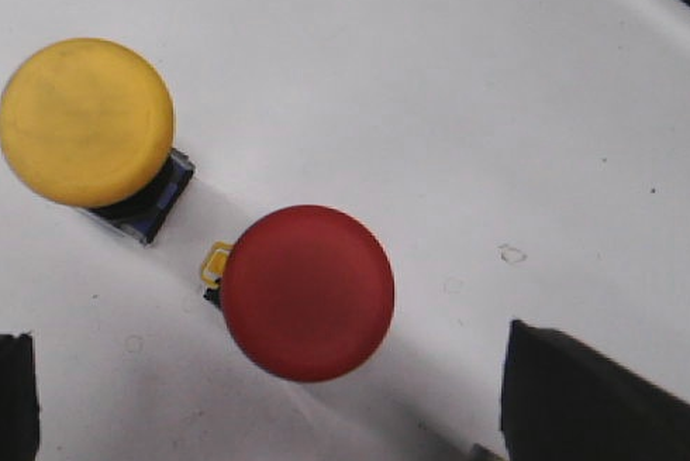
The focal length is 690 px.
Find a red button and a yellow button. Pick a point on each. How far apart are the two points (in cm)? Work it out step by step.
Red button: pixel (310, 289), depth ~ 15.0 cm
Yellow button: pixel (83, 121), depth ~ 15.1 cm
Offset in the image plane ~ 6.1 cm
Depth offset = 15.1 - 15.0 = 0.1 cm
Distance = sqrt(offset in the image plane**2 + depth offset**2) = sqrt(6.1**2 + 0.1**2) = 6.1 cm
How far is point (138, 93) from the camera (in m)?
0.15
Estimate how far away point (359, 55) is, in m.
0.24
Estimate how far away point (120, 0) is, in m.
0.24
